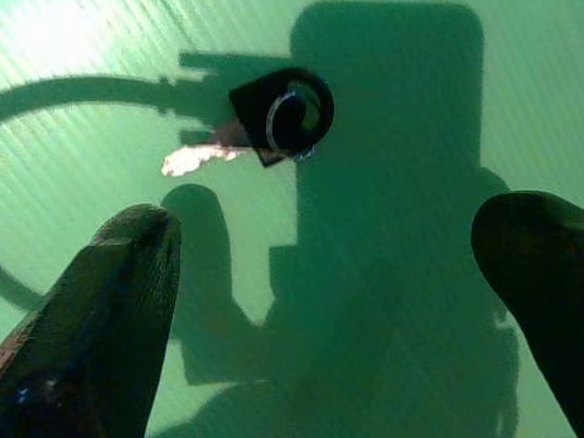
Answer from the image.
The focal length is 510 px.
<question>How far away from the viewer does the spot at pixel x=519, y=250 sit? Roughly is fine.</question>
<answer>9 centimeters.</answer>
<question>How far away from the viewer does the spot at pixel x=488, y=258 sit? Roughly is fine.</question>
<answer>10 centimeters.</answer>
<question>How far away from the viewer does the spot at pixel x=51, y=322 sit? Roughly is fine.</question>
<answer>6 centimeters.</answer>
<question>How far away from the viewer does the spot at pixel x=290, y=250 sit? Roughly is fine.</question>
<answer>13 centimeters.</answer>
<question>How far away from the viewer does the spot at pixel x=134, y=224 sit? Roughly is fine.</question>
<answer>9 centimeters.</answer>
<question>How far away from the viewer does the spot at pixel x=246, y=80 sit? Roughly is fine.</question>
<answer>12 centimeters.</answer>
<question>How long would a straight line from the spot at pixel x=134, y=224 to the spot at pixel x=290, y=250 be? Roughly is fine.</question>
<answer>5 centimeters.</answer>
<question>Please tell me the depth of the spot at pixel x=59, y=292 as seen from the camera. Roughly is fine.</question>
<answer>7 centimeters.</answer>
